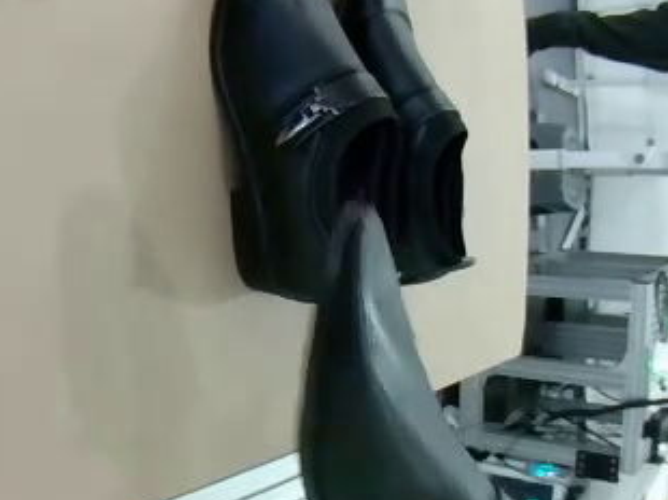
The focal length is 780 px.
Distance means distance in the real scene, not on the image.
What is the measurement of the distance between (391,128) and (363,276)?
0.22m

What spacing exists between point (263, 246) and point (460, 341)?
0.37 meters

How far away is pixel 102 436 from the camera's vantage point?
43.4cm

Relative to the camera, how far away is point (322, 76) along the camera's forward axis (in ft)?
1.58

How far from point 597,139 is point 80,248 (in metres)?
3.68

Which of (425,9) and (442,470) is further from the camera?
(425,9)

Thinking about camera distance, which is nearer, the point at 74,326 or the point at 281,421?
the point at 74,326

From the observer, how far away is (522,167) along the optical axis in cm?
93.3

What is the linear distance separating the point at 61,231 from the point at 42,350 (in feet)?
0.21

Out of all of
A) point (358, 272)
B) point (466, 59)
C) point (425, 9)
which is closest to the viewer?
point (358, 272)

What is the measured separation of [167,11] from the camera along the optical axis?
46.4 centimetres

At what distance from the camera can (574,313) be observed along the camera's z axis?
3016 mm

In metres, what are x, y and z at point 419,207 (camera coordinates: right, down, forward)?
(0.062, -0.031, 0.570)

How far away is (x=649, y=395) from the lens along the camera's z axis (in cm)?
226.7

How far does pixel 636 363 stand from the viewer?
228.1 centimetres

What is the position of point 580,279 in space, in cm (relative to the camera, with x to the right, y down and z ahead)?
(81.0, 8.1, 248.8)

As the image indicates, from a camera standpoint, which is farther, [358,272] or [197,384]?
[197,384]

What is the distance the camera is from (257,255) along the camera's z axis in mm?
513

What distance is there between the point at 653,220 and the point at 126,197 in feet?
11.78

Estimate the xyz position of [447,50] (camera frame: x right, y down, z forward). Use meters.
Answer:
(0.116, -0.198, 0.764)

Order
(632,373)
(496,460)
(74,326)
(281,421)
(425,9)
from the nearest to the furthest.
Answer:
(74,326)
(281,421)
(425,9)
(632,373)
(496,460)

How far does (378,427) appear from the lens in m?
0.30

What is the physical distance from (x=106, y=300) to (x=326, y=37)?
0.22m
